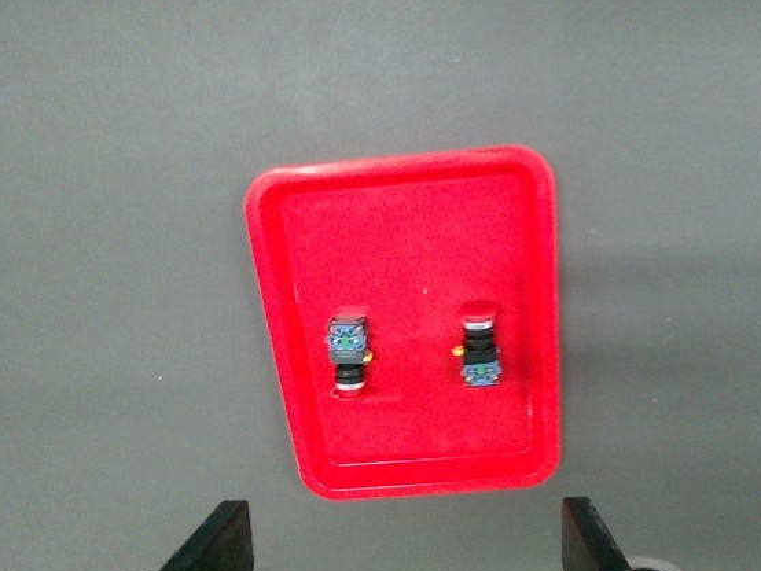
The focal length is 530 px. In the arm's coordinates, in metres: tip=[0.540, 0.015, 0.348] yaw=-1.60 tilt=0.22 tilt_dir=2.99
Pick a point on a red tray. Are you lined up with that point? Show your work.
Red tray: at (411, 217)
Where the gripper would land: (440, 285)
Error right in the picture ≈ -0.025 m
Error up in the picture ≈ 0.063 m
Picture right, in the arm's axes = (cos(yaw), sin(yaw)) = (cos(-1.60), sin(-1.60)) = (-0.029, -1.000)
Picture up, in the arm's axes = (-sin(yaw), cos(yaw)) = (1.000, -0.029)
Move = error right × picture right + error up × picture up = -0.025 × (-0.029, -1.000) + 0.063 × (1.000, -0.029) = (0.064, 0.023) m
Target = tip + move = (0.540, 0.015) + (0.064, 0.023) = (0.604, 0.038) m
Length of the move = √(0.064² + 0.023²) = 0.068 m
Lined up (within 0.02 m)? 0.068 ≥ 0.02, so no
